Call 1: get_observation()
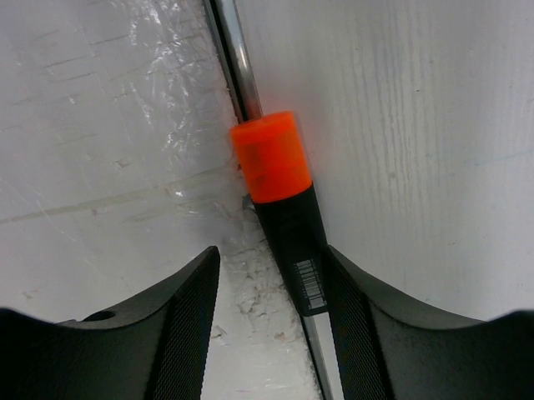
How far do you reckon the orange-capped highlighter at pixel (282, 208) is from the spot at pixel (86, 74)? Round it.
about 9 centimetres

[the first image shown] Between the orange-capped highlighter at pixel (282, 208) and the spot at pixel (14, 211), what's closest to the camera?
the orange-capped highlighter at pixel (282, 208)

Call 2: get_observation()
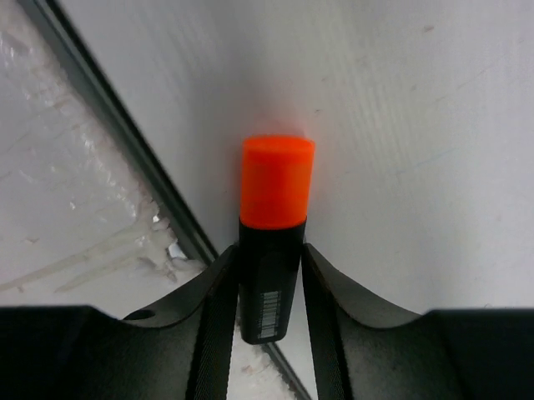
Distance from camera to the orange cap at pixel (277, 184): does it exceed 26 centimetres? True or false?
false

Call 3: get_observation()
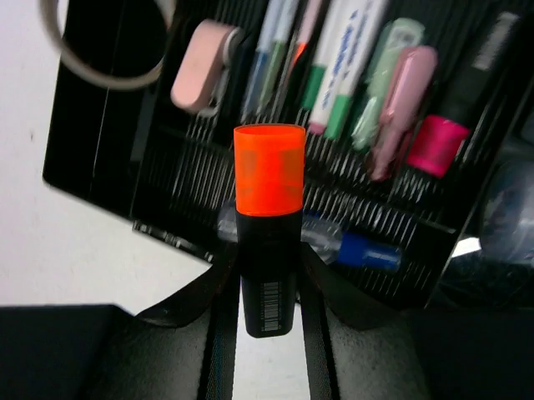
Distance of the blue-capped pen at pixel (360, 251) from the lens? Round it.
about 22 centimetres

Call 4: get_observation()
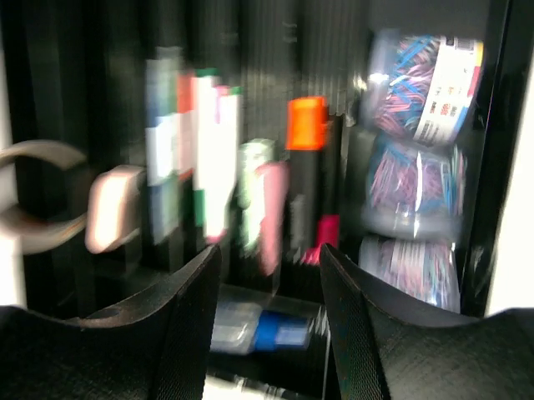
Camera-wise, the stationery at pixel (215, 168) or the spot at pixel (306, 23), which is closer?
the spot at pixel (306, 23)

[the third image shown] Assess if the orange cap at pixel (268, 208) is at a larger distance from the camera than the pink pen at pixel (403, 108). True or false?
false

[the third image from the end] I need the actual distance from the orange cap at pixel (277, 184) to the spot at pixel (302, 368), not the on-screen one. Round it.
about 13 centimetres

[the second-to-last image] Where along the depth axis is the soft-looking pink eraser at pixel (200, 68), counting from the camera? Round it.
about 22 centimetres

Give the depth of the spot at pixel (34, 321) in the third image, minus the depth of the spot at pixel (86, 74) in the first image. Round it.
-9 centimetres

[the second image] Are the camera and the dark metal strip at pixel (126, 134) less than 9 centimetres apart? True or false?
false

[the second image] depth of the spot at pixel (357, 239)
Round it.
about 15 centimetres

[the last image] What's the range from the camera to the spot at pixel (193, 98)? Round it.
about 28 centimetres

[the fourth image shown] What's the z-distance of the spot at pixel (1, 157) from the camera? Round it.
about 26 centimetres

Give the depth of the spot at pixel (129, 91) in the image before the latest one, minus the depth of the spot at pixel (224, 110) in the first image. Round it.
15 centimetres

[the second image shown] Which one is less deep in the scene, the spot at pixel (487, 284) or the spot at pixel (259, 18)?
the spot at pixel (259, 18)

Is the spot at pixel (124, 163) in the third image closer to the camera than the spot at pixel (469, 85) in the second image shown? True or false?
false

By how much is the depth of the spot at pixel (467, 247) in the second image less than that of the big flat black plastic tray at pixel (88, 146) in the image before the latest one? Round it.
13 centimetres

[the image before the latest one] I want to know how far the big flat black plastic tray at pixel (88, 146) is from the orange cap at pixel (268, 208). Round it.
about 24 centimetres

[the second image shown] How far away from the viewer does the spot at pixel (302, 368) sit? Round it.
about 19 centimetres

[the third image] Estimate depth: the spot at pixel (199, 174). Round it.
about 27 centimetres

